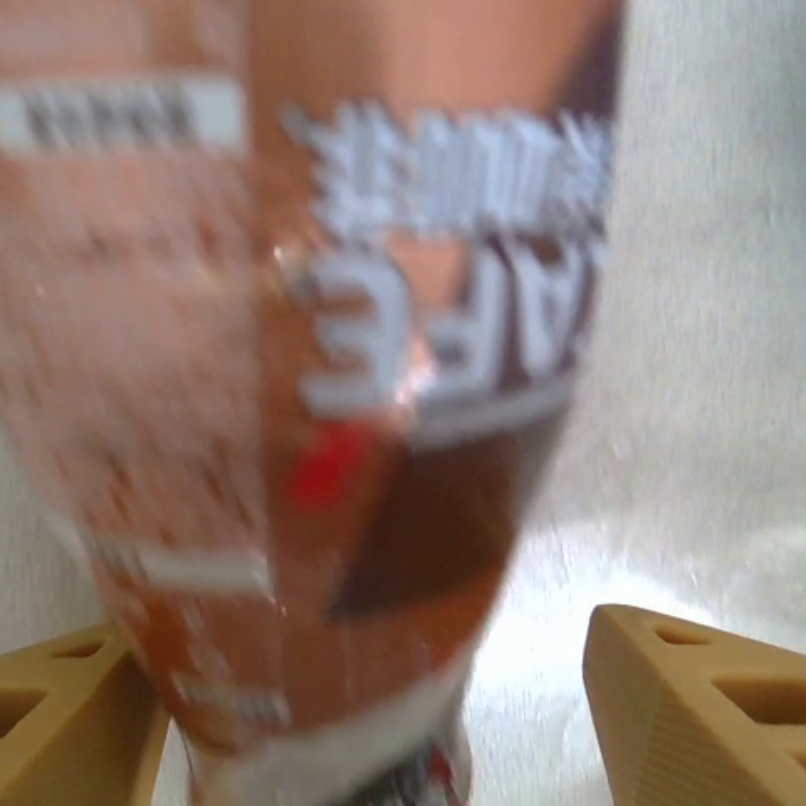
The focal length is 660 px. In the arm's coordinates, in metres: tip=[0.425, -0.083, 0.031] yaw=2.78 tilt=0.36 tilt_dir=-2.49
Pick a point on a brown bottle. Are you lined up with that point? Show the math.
Brown bottle: pixel (274, 336)
Spot straight below the gripper: (373, 637)
Error right in the image ≈ -0.015 m
Error up in the image ≈ 0.046 m
Image right, in the arm's axes = (cos(yaw), sin(yaw)) = (cos(2.78), sin(2.78)) = (-0.935, 0.354)
Image up, in the arm's axes = (-sin(yaw), cos(yaw)) = (-0.354, -0.935)
Move = error right * image right + error up * image up = -0.015 * (-0.935, 0.354) + 0.046 * (-0.354, -0.935) = (-0.002, -0.048) m
New position = tip + move = (0.425, -0.083) + (-0.002, -0.048) = (0.423, -0.131) m
Length of the move = sqrt((-0.002)^2 + (-0.048)^2) = 0.048 m
Lined up (within 0.02 m)? 0.048 >= 0.02, so no
